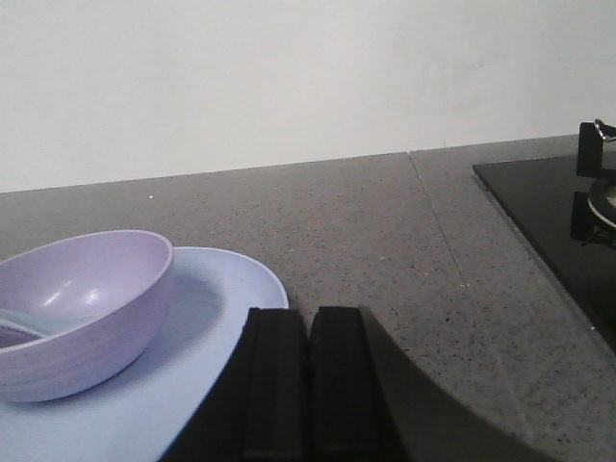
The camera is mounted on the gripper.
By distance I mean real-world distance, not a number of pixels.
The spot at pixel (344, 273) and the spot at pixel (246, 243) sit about 0.113 m from each other.
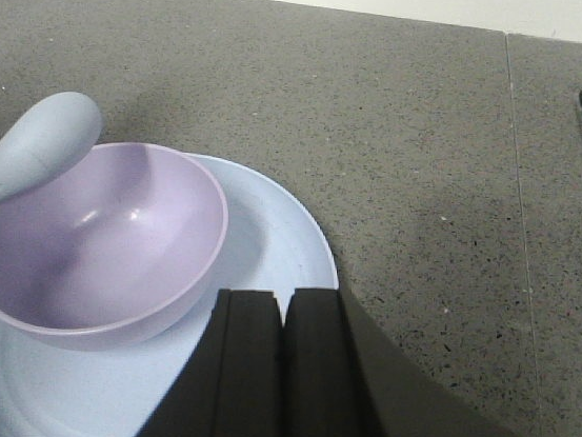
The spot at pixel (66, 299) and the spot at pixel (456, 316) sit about 0.232 m from each other.
